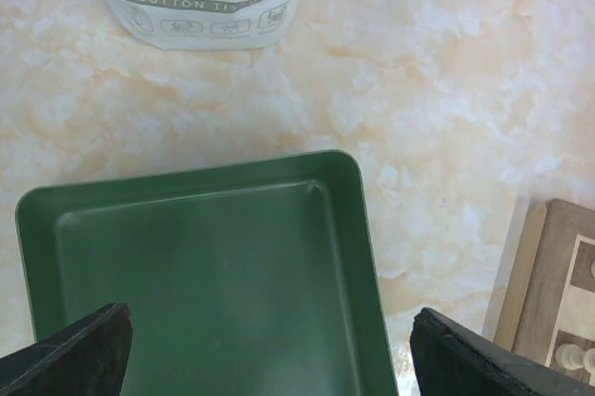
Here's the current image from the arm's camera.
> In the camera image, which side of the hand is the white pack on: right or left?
left
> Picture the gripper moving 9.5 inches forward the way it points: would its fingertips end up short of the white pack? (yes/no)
no
